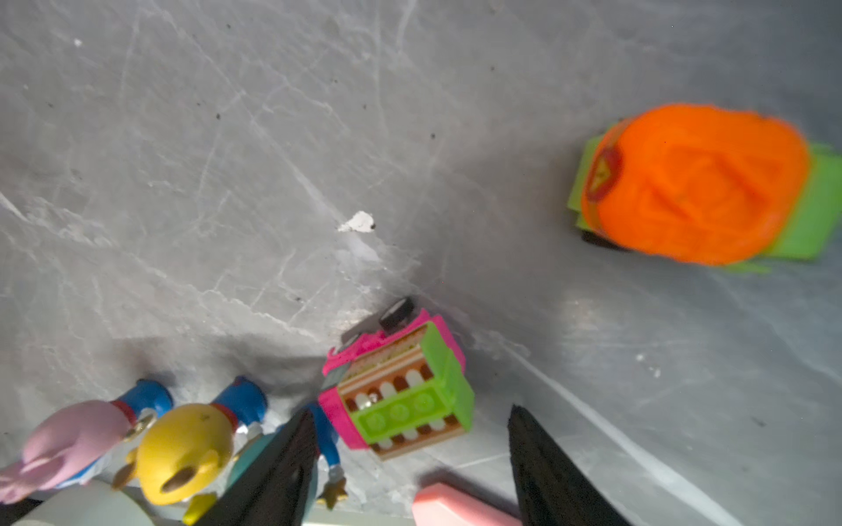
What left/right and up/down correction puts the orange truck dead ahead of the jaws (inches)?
2.0 inches right and 3.0 inches up to line up with the orange truck.
